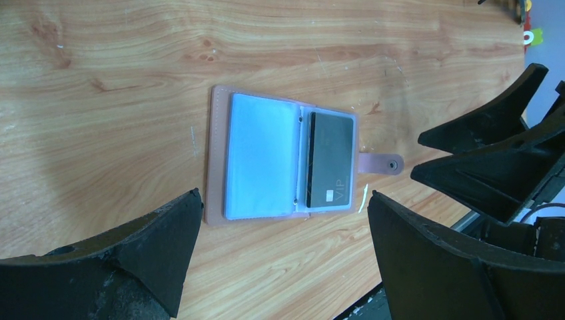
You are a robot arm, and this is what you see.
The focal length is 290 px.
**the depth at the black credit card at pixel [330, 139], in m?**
0.271 m.

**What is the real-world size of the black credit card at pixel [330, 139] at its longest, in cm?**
8.6 cm.

